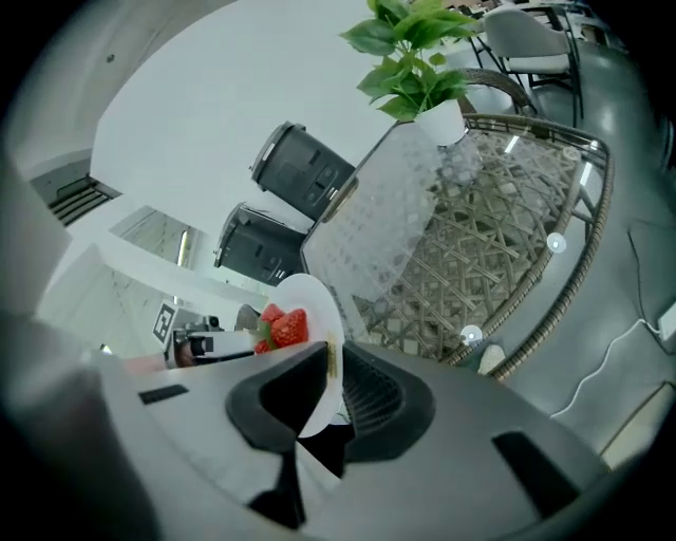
Input: Depth check: which is nearer the camera, the point at <475, 259> or the plate at <313, 295>?
Output: The plate at <313, 295> is nearer the lens.
Input: what depth is the point at <247, 169> at
Output: It's 1.403 metres away.
Input: Tell me the distance between the camera and the point at <225, 272>.
Output: I'd estimate 3.712 metres.
Input: From this vantage point, how far off is the point at <359, 306>?
Output: Depth: 0.316 metres.
Input: Of the point at <449, 287> and the point at <468, 324>, which is a longer way from the camera?
Output: The point at <449, 287> is the farther one.
Input: Calculate the distance from the point at <247, 169> to the plate at <313, 295>.
Output: Roughly 1.884 metres.
Input: Give the depth of the point at <236, 135> relative to the camera.
Output: The point at <236, 135> sits about 1.154 metres away.
